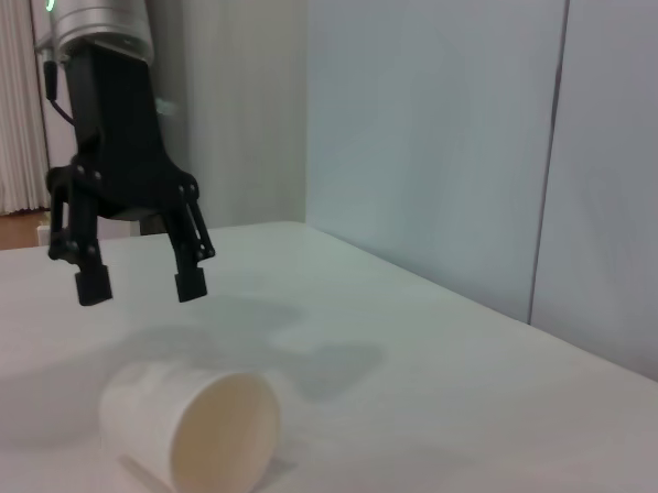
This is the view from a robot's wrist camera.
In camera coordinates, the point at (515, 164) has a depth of 57 cm.
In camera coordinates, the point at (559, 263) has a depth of 55 cm.
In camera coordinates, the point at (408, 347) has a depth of 54 cm.
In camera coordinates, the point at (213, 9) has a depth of 126 cm.
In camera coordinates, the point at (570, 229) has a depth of 53 cm.
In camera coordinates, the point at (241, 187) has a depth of 129 cm.
